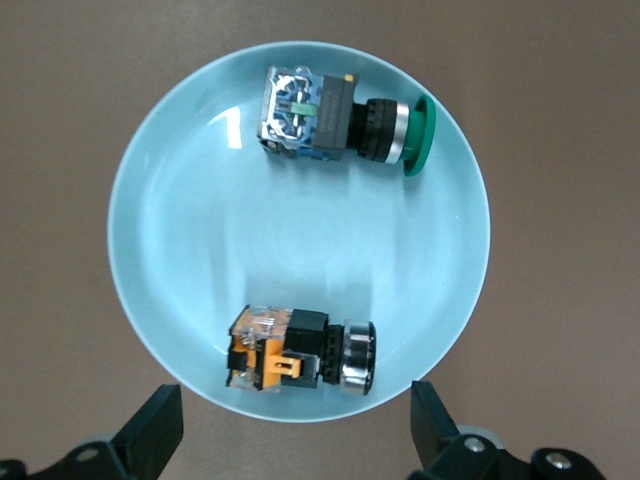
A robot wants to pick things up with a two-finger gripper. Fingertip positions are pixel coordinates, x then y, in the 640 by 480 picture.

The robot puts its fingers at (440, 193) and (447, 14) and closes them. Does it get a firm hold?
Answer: No

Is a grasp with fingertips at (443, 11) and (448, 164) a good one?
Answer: No

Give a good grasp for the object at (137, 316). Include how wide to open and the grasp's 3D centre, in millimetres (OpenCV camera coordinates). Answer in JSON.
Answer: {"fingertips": [[304, 179], [310, 32]], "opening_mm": 71, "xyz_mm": [-8, -68, 191]}

